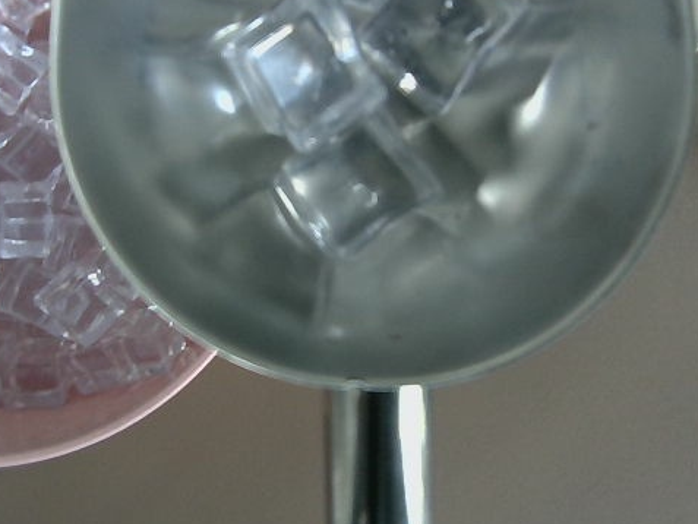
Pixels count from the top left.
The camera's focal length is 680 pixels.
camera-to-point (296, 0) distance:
4.9 in.
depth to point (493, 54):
5.0 in.
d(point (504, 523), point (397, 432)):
9.4 in.
